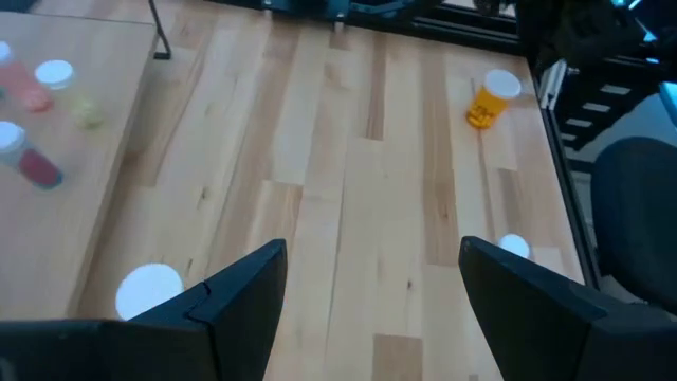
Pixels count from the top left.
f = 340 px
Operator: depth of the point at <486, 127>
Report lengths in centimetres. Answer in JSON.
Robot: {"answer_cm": 46.2}
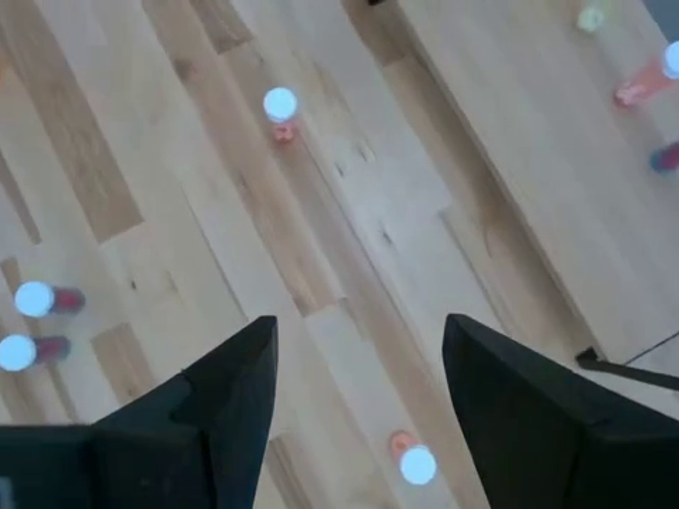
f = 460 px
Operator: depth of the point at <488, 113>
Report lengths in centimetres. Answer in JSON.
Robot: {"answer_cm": 40.2}
